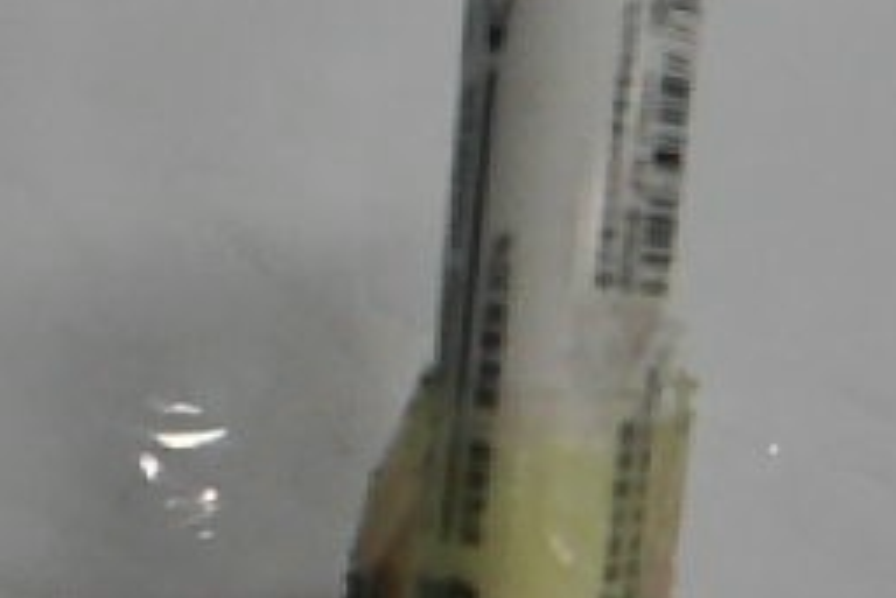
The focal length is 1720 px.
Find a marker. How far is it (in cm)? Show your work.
Pixel: (575, 229)
Edges: (378, 462), (684, 496)
Size in pixels = √((684 − 378)² + (496 − 462)²) = 308 px
Physical size ≈ 1.9 cm
Distance from the camera = focal length × physical size ÷ size in pixels = 1720 × 1.9 ÷ 308 = 10.6 cm
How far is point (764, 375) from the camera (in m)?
0.178
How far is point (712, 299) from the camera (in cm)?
17.6
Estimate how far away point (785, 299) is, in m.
0.178
